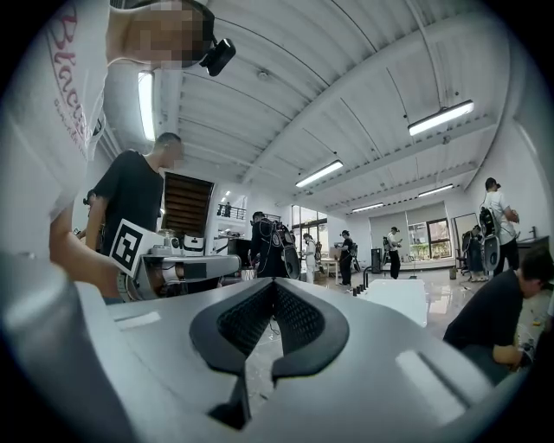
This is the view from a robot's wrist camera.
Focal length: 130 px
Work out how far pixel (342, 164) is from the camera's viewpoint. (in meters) I'd estimate 2.074 m.
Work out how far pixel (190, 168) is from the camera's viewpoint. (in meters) I'd estimate 2.504 m.
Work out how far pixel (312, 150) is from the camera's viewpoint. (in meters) I'd estimate 2.212 m.
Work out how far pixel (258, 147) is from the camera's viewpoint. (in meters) I'd estimate 2.218 m.
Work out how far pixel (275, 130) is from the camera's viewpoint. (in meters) I'd estimate 1.834 m.
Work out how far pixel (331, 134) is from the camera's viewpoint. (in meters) I'd estimate 1.811 m.
